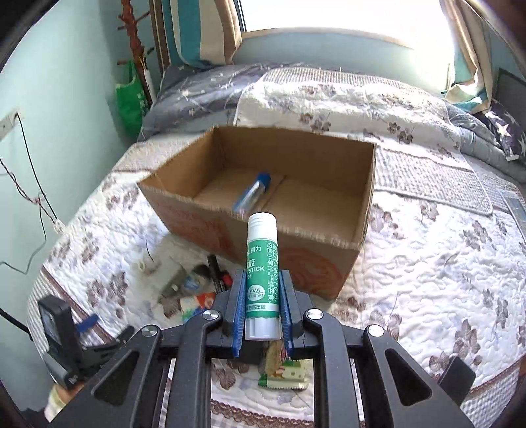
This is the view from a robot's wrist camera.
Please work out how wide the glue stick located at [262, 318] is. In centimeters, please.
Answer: 1.7 centimeters
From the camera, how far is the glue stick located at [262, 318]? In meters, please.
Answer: 0.093 meters
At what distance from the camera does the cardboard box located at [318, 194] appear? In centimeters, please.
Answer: 37.6 centimeters
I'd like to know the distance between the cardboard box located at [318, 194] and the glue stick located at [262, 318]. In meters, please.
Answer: 0.321 meters
